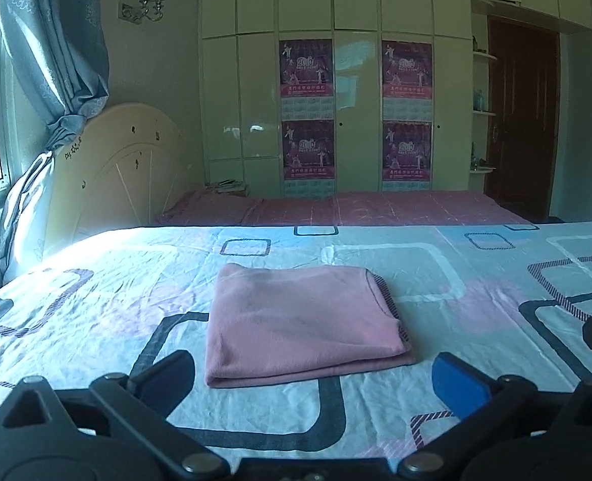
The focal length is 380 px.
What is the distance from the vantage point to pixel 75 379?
40.1cm

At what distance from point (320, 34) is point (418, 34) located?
75.1 centimetres

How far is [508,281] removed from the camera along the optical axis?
62.0 centimetres

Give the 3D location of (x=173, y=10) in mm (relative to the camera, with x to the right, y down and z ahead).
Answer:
(-807, -1508, 2026)

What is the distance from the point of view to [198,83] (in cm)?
263.9

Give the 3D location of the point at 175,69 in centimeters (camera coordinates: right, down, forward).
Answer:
(-79.3, -112.5, 218.8)

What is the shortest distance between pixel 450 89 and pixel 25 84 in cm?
279.1

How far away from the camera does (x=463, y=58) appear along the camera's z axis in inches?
98.53

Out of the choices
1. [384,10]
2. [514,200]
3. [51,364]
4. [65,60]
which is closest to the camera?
[51,364]

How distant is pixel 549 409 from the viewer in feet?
0.241

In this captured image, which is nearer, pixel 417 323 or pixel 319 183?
pixel 417 323

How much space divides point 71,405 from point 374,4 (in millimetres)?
3013

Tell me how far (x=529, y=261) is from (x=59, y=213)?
4.422 feet

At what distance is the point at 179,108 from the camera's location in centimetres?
231.4

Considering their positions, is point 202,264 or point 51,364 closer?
point 51,364

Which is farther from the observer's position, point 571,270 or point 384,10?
point 384,10

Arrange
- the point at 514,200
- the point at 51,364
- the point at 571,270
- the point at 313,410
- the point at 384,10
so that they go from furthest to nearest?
the point at 514,200 → the point at 384,10 → the point at 571,270 → the point at 51,364 → the point at 313,410

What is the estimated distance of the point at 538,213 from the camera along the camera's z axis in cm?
335.0

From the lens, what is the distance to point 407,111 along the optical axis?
2.720 m

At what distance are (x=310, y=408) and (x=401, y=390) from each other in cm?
10.6

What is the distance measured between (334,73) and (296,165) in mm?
788

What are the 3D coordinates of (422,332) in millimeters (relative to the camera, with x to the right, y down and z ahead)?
(178, 129, 498)

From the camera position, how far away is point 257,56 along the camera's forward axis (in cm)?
259.4
